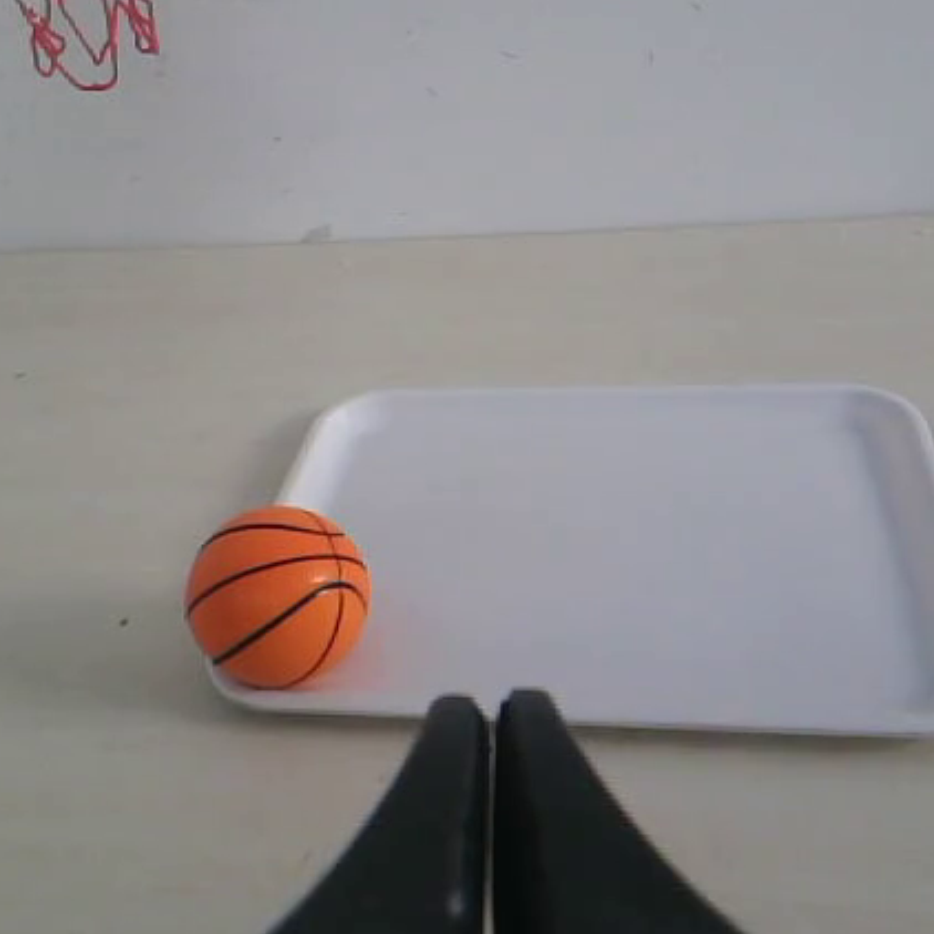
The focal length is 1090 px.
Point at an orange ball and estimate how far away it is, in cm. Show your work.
Location: (277, 596)
Opposite edges: (278, 505), (278, 689)
Apparent size = 689 − 505 = 184 px
True size ≈ 5.9 cm
Depth = focal length × true size ÷ apparent size = 1090 × 5.9 ÷ 184 = 35.0 cm
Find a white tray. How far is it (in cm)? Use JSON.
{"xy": [895, 552], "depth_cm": 39.2}
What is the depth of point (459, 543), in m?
0.423
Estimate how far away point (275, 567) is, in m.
0.340
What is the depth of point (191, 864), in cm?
32.0
